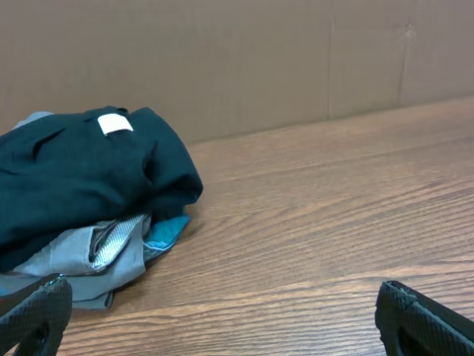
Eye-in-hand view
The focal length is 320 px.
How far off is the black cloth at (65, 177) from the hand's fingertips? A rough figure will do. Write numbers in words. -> twenty-five centimetres
